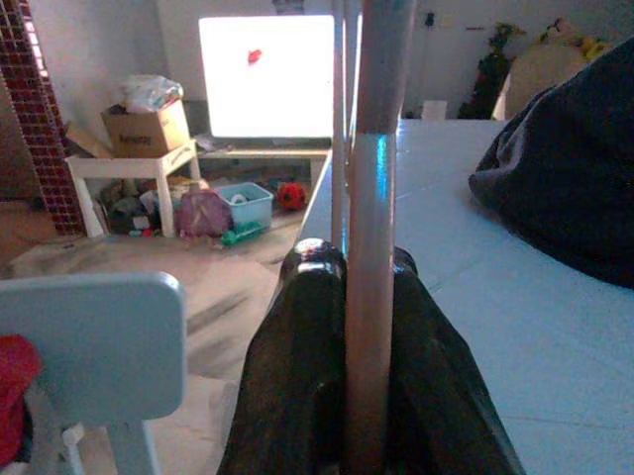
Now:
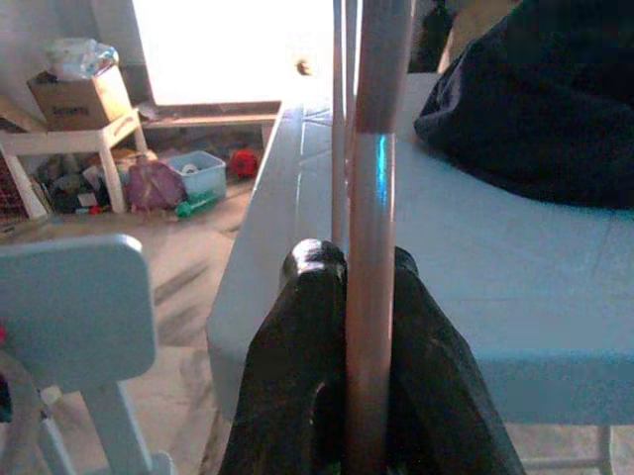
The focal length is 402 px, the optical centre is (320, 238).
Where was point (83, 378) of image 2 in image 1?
[108, 414]
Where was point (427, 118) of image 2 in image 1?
[484, 174]
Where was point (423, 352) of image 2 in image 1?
on the gripper
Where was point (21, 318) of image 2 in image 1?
[56, 348]
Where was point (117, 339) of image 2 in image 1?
[145, 378]
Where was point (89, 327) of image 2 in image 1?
[119, 363]
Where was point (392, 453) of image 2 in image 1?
on the gripper
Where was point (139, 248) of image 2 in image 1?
[175, 287]
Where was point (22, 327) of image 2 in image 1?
[56, 357]
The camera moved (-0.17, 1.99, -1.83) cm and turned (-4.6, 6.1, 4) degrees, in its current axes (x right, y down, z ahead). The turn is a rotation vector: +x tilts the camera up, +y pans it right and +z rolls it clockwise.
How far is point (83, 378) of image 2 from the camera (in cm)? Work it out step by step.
Same point in image 1: (108, 414)
Lens distortion: small
Without the rotation = (108, 414) rotated by (4.6, -6.1, -4) degrees = (71, 402)
Parallax in y = 402 - 378 = 24 px
Pixels from centre = 402 - 238 = 164 px
Depth = (focal length * move down - pixels from centre * move ahead) / parallax = (402 * 1.99 - 164 * (-1.83)) / 24 = (799.98 - (-300.12)) / 24 = 1100.1 / 24 = 45.8 cm
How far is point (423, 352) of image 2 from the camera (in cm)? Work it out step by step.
Same point in image 1: it moves with the camera, so can't triangulate
Depth: about 6.0 cm
